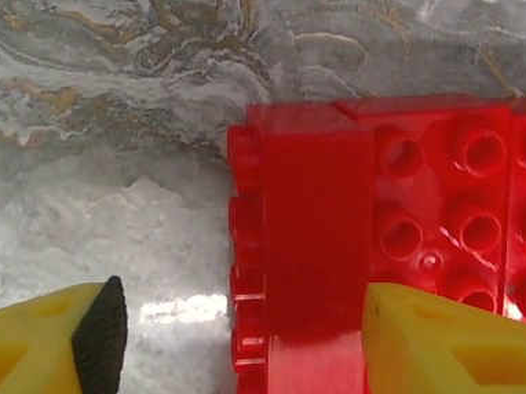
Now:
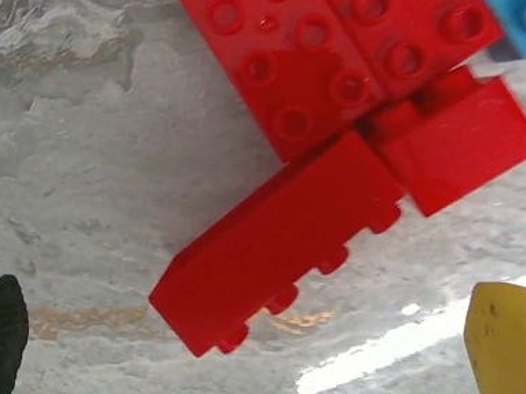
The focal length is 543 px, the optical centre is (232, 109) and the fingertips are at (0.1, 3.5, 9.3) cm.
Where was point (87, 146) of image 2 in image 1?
[178, 259]
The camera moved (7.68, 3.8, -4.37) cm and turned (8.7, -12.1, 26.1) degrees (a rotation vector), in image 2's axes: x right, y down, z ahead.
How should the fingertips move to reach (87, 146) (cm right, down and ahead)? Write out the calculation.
In image 1: (178, 259)
Lens distortion: small
Corrected for the turn = (178, 259) rotated by (-8.7, 12.1, -26.1) degrees = (386, 335)
Shift in x = 386 − 87 = 299 px
Pixels from centre = 386 − 232 = 154 px
Depth = (focal length × move right − pixels from centre × move ahead) ÷ shift = (543 × 7.68 − 154 × (-4.37)) ÷ 299 = (4170.24 − (-672.98)) ÷ 299 = 4843.22 ÷ 299 = 16.2 cm
Right of the camera = (x − centre x) × depth ÷ focal length = (87 − 232) × 16.2 ÷ 543 = -4.3 cm
Down from the camera = (y − centre y) × depth ÷ focal length = (146 − 109) × 16.2 ÷ 543 = 1.1 cm
From the fingertips = (right, down, depth) − fingertips = (-4.3, 1.1, 16.2) − (0.1, 3.5, 9.3) = (-4.4, -2.4, 6.9) cm
Between the fingers? no
